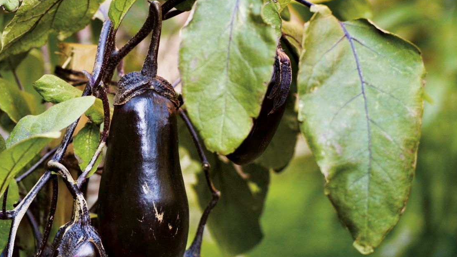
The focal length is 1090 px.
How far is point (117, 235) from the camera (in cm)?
68.4
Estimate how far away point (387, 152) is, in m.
0.64
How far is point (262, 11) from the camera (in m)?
0.65
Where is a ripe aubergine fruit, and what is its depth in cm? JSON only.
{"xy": [143, 182], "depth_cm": 68.2}
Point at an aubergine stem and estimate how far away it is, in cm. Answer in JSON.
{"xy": [209, 184], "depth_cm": 78.6}
